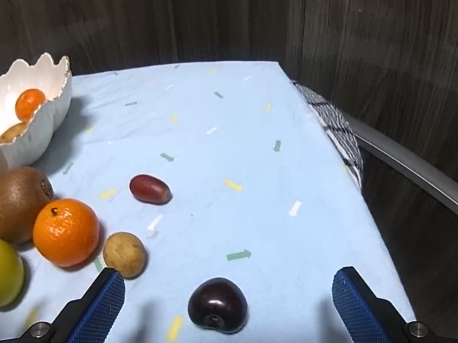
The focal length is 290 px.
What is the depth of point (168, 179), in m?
0.223
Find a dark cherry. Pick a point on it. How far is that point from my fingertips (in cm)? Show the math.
Where the fingertips would meet: at (229, 269), depth ≈ 12.9 cm
Dark cherry: at (218, 305), depth ≈ 12.7 cm
Ahead = object depth - fingertip depth = 12.7 - 12.9 = -0.2 cm
Right of the fingertips ≈ -0.5 cm
Down from the fingertips ≈ 1.7 cm
Total distance = sqrt(ahead^2 + right^2 + down^2) = sqrt((-0.2)^2 + (-0.5)^2 + 1.7^2) = 1.8 cm
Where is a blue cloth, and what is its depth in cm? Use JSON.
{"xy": [246, 130], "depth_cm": 26.2}
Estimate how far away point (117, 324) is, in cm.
14.1
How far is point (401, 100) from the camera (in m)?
0.286
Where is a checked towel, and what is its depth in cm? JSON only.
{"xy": [334, 130], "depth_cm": 26.3}
